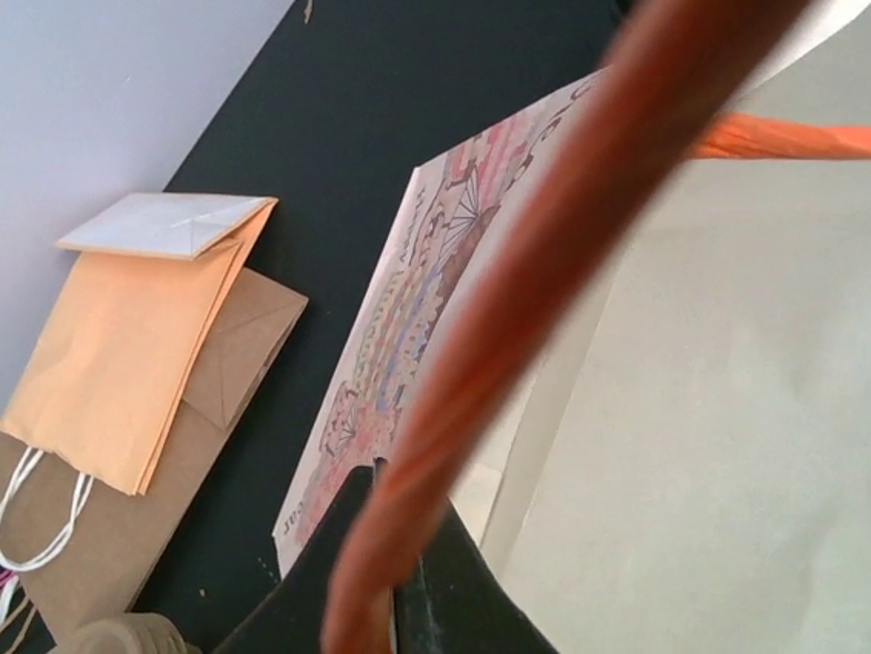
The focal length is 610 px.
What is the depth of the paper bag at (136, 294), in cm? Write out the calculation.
Real size ≈ 25.3 cm
Edges: (63, 457), (180, 196)
Apparent size = √((180 − 63)² + (457 − 196)²) = 286 px
Depth = focal length × real size / apparent size = 610 × 25.3 / 286 = 54.0 cm
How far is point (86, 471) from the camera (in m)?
0.476
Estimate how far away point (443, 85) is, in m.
0.495
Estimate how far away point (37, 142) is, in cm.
55.8
